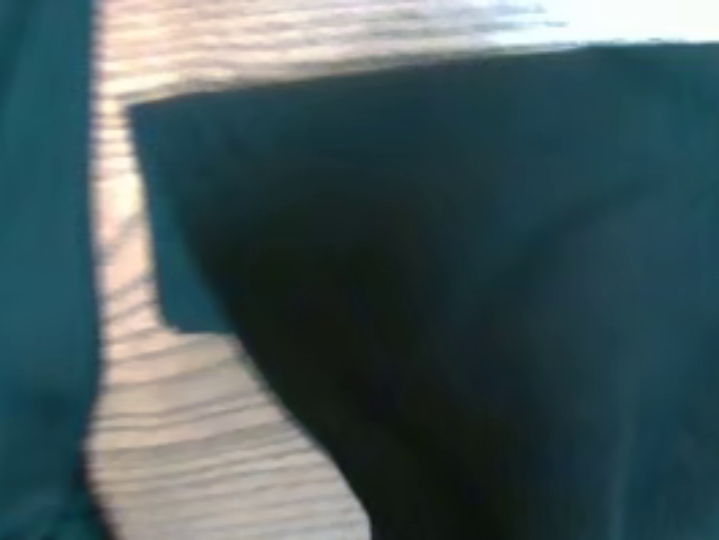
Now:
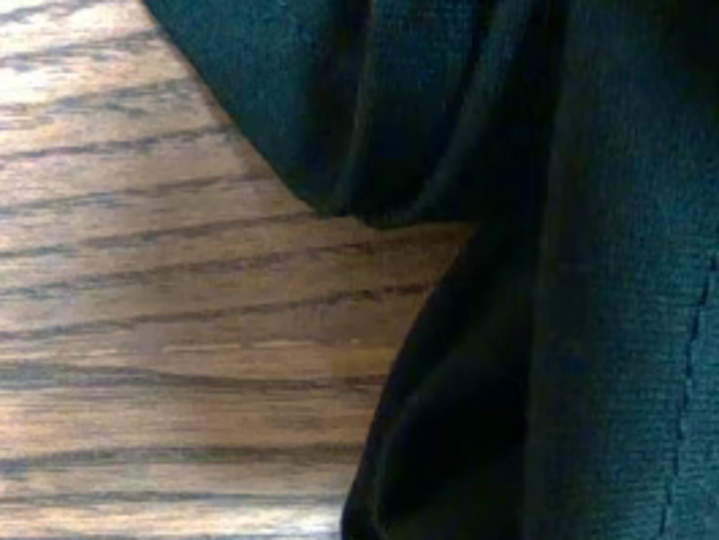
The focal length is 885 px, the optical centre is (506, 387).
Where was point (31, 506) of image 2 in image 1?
out of view
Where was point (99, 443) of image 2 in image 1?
out of view
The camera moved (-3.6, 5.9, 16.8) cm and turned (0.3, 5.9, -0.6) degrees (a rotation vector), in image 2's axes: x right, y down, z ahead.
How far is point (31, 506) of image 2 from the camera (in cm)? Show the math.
Match in image 1: out of view, so can't triangulate
Estimated depth ≈ 11.5 cm
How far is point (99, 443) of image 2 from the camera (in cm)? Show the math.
Match in image 1: out of view, so can't triangulate
Estimated depth ≈ 11.3 cm
